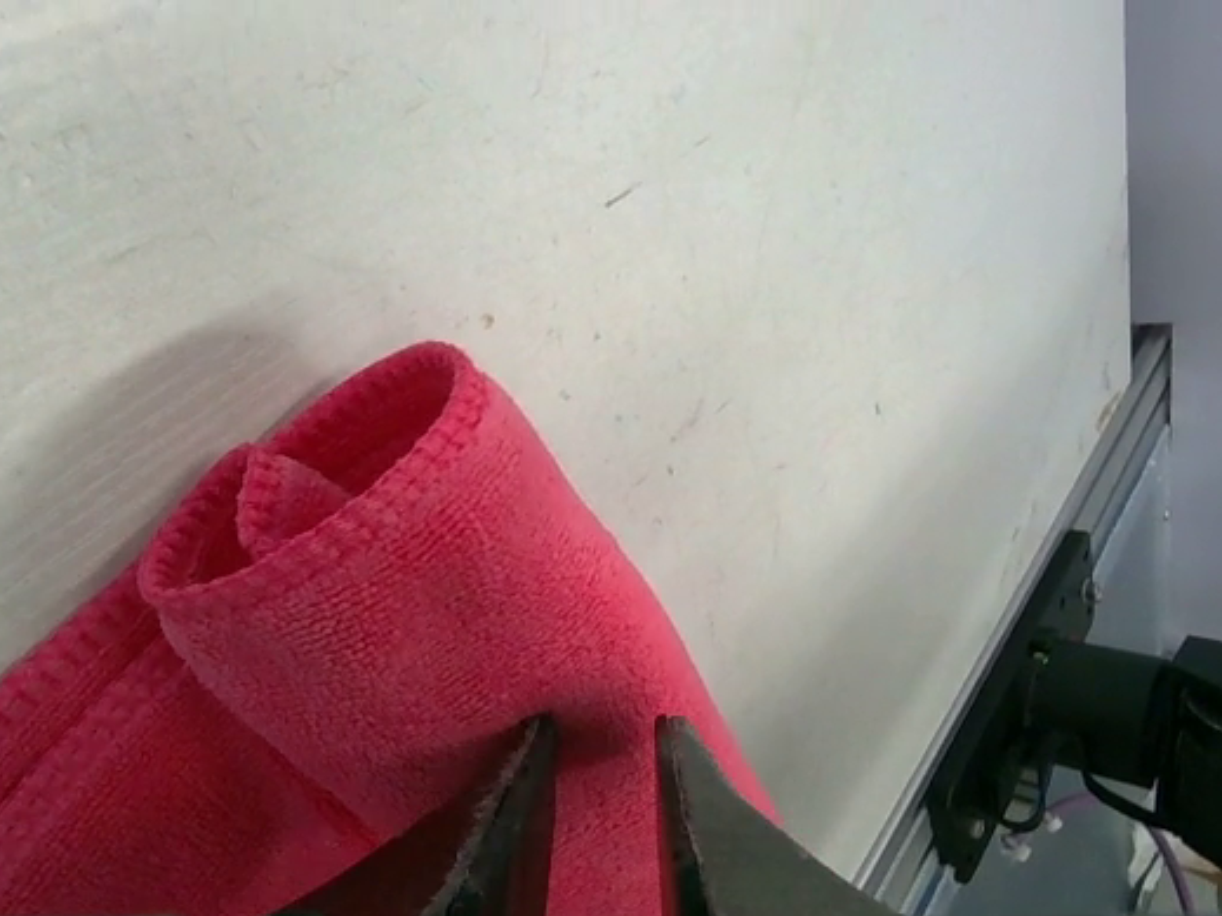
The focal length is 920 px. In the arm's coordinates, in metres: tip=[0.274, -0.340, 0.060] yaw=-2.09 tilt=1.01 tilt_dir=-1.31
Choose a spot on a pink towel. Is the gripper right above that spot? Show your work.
Pink towel: at (389, 582)
Spot straight below the gripper: (607, 724)
Gap right in the image ≈ -0.039 m
Gap up in the image ≈ 0.030 m
Image right, in the arm's axes = (cos(yaw), sin(yaw)) = (cos(-2.09), sin(-2.09)) = (-0.496, -0.868)
Image up, in the arm's axes = (-sin(yaw), cos(yaw)) = (0.868, -0.496)
Move = gap right * image right + gap up * image up = -0.039 * (-0.496, -0.868) + 0.030 * (0.868, -0.496) = (0.045, 0.019) m
Target = tip + move = (0.274, -0.340) + (0.045, 0.019) = (0.319, -0.321) m
Length of the move = sqrt(0.045^2 + 0.019^2) = 0.049 m
Lined up (within 0.02 m)? 0.049 >= 0.02, so no
